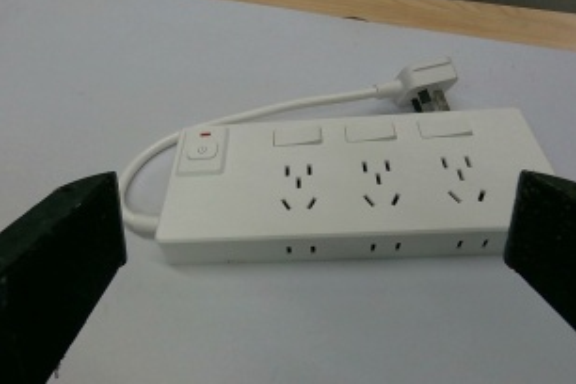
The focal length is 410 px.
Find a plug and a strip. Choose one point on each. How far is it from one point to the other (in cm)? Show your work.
Plug: at (428, 81), depth ~ 26.4 cm
Strip: at (349, 187), depth ~ 22.2 cm
Gap in the image plane ~ 8.8 cm
Depth gap = 26.4 - 22.2 = 4.2 cm
Distance = sqrt(gap in the image plane**2 + depth gap**2) = sqrt(8.8**2 + 4.2**2) = 9.8 cm
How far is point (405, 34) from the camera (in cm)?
35.2
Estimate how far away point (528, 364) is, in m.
0.178
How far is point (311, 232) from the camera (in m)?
0.207
